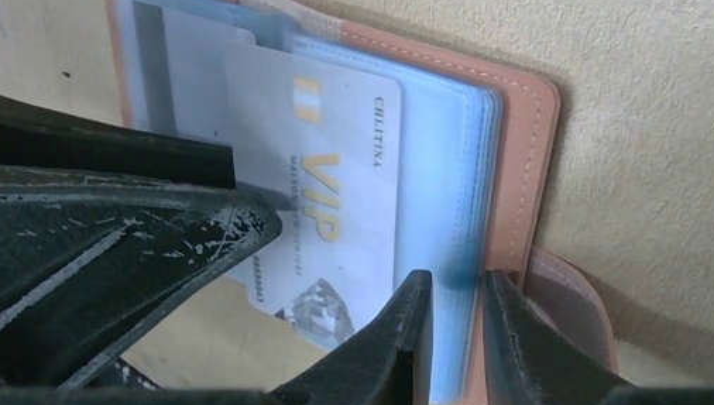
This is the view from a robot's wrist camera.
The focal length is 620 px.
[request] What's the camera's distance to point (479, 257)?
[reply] ~0.147 metres
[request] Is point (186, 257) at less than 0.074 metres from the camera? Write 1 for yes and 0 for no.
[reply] 0
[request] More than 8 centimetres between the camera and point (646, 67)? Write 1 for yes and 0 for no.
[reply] 1
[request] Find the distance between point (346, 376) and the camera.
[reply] ~0.083 metres
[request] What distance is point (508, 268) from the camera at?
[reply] ~0.144 metres
